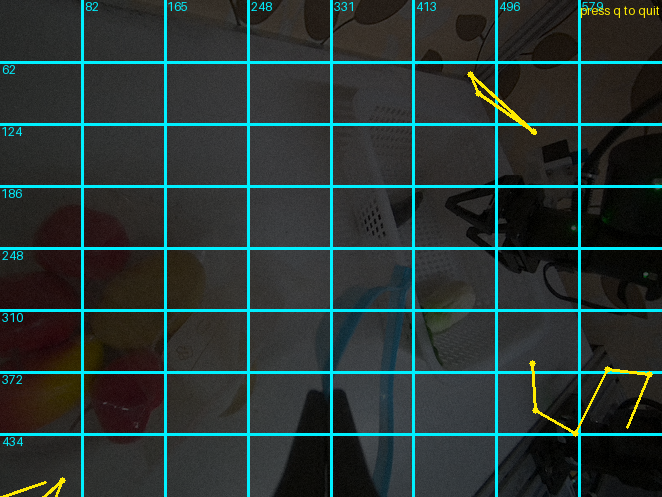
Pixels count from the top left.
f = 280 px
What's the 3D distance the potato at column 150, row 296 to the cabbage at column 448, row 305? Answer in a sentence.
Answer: Taking depth into account, the potato at column 150, row 296 and the cabbage at column 448, row 305 are 34.9 cm apart.
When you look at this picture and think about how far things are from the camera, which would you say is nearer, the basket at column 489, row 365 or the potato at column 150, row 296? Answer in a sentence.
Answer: Between the basket at column 489, row 365 and the potato at column 150, row 296, the one that comes first in depth is the potato.
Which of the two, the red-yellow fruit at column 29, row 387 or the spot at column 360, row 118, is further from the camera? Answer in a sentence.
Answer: Comparing the red-yellow fruit at column 29, row 387 with the spot at column 360, row 118, the object at greater depth is the spot at column 360, row 118.
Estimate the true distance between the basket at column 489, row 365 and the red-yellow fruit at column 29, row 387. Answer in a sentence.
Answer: The basket at column 489, row 365 and the red-yellow fruit at column 29, row 387 sit about 39.8 cm from each other.
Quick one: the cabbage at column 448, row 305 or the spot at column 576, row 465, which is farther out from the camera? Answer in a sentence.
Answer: Out of the spot at column 576, row 465 and the cabbage at column 448, row 305, the one further from the camera is the spot at column 576, row 465.
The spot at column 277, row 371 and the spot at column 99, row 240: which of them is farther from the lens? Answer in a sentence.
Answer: Depth comparison of the spot at column 277, row 371 and the spot at column 99, row 240: the farther is the spot at column 277, row 371.
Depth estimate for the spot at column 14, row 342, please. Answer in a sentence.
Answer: The camera is separated from the spot at column 14, row 342 by 17.5 cm.
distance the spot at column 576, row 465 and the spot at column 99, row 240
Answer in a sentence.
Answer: The estimated distance from the spot at column 99, row 240 to the spot at column 576, row 465 is 73.5 cm.
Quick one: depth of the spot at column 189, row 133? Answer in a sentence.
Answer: The range from the camera to the spot at column 189, row 133 is 33.7 cm.
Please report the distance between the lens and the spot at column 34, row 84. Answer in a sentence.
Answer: Seen from the camera, the spot at column 34, row 84 lies at a depth of 27.6 cm.
